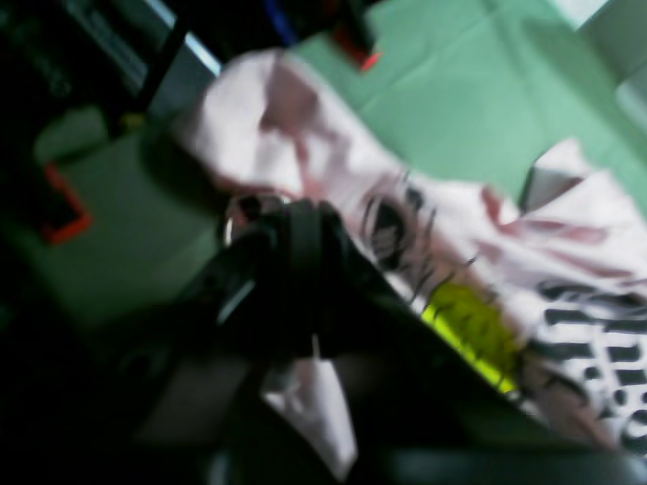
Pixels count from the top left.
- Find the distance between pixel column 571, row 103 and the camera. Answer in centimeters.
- 55.4 centimeters, roughly.
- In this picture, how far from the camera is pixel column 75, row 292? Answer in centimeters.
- The depth is 24.0 centimeters.
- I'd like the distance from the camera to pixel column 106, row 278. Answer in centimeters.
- The camera is 25.0 centimeters from pixel column 106, row 278.
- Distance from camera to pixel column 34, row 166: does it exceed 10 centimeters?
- yep
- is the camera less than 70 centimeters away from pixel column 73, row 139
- yep
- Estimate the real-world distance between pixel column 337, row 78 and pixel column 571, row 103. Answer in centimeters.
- I'd say 36.1 centimeters.
